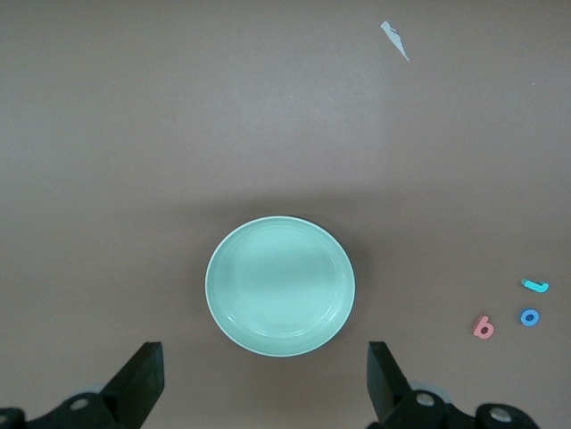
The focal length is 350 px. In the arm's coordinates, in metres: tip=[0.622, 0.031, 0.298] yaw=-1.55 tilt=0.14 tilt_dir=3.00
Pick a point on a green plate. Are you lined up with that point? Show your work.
Green plate: at (280, 279)
Spot straight below the gripper: (284, 218)
Gap right in the picture ≈ -0.008 m
Gap up in the picture ≈ -0.089 m
Picture right, in the arm's axes = (cos(yaw), sin(yaw)) = (cos(-1.55), sin(-1.55)) = (0.021, -1.000)
Picture up, in the arm's axes = (-sin(yaw), cos(yaw)) = (1.000, 0.021)
Move = gap right × picture right + gap up × picture up = -0.008 × (0.021, -1.000) + (-0.089) × (1.000, 0.021) = (-0.089, 0.006) m
Goal = tip + move = (0.622, 0.031) + (-0.089, 0.006) = (0.533, 0.037) m
Distance to move = √((-0.089)² + 0.006²) = 0.089 m
Lined up (within 0.02 m)? 0.089 ≥ 0.02, so no
